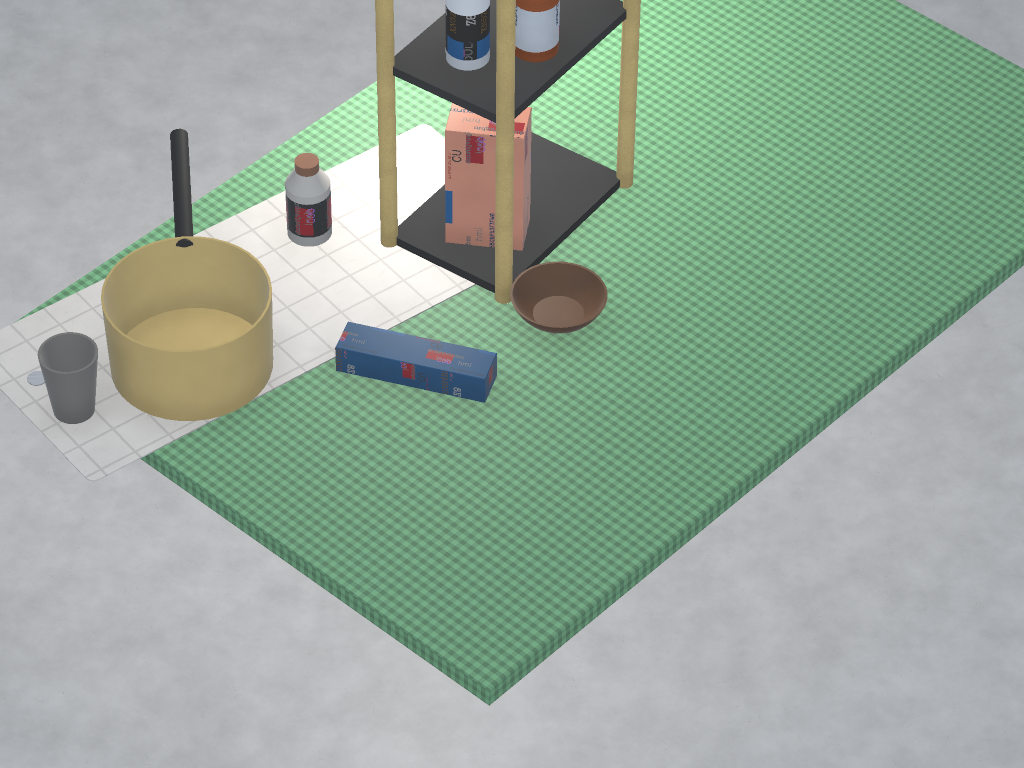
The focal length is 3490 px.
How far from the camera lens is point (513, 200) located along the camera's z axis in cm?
424.5

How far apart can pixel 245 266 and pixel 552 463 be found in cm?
44.3

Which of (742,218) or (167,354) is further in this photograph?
(742,218)

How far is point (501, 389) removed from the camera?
4.15m

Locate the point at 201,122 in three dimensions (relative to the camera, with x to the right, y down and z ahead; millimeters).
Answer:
(-489, -412, 5500)

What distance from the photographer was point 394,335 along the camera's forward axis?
4.15 metres

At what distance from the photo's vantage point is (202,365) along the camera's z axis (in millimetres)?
4039

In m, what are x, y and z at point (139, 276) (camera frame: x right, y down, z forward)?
(-0.445, -0.128, 4.169)

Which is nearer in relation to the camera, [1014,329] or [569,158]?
[569,158]

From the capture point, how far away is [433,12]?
5.71m

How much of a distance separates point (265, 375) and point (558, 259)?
418mm

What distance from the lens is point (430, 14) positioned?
224.44 inches

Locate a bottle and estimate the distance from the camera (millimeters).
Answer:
(308, 202), 4272 millimeters

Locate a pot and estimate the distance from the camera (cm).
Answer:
[188, 318], 422.2 cm

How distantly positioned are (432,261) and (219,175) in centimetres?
117.6

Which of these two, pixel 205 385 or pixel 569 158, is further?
pixel 569 158

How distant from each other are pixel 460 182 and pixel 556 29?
0.24 m

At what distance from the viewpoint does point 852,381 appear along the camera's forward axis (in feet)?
13.65

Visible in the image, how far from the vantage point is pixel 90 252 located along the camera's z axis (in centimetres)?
527.9
